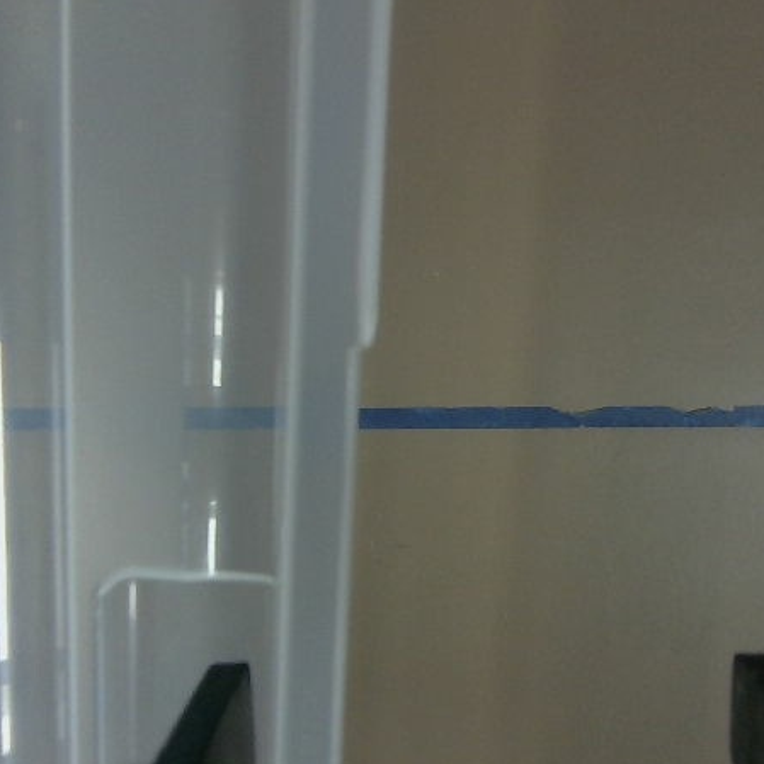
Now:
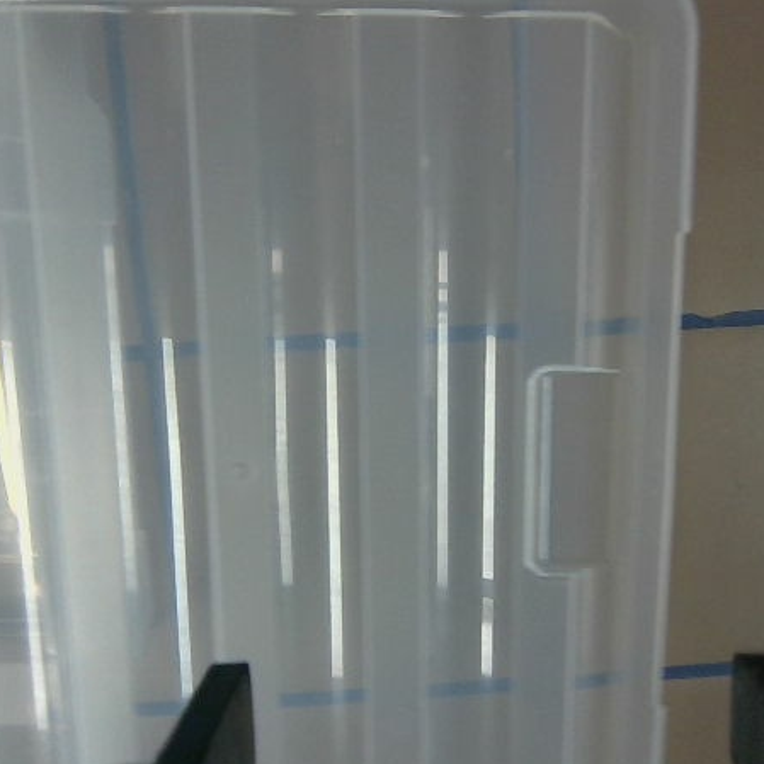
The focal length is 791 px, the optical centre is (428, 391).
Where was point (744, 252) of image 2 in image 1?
[621, 327]
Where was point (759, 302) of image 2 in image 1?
[640, 395]
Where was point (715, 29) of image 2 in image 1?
[590, 15]
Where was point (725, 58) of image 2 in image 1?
[603, 57]
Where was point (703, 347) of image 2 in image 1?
[563, 449]
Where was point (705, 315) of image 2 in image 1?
[565, 411]
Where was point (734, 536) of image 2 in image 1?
[597, 707]
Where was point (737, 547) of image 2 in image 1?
[601, 721]
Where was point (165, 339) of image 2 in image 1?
out of view
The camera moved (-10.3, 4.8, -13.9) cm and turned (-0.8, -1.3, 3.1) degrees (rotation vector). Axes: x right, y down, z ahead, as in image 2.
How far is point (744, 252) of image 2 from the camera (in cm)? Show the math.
Same point in image 1: (621, 327)
Lens distortion: small
Without the rotation = (621, 327) rotated by (0.8, 1.3, -3.1) degrees = (636, 305)
Parallax in x = 636 - 744 = -108 px
Pixels from centre = 636 - 428 = 208 px
Depth = (focal length · move right - pixels from centre · move ahead) / parallax = (791 · (-10.3) - 208 · (-13.9)) / (-108) = (-8147.3 - (-2891.2)) / (-108) = -5256.1 / (-108) = 48.7 cm
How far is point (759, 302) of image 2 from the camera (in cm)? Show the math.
Same point in image 1: (640, 395)
Lens distortion: small
Without the rotation = (640, 395) rotated by (0.8, 1.3, -3.1) degrees = (659, 372)
Parallax in x = 659 - 759 = -100 px
Pixels from centre = 659 - 428 = 231 px
Depth = (focal length · move right - pixels from centre · move ahead) / parallax = (791 · (-10.3) - 231 · (-13.9)) / (-100) = (-8147.3 - (-3210.9)) / (-100) = -4936.4 / (-100) = 49.4 cm
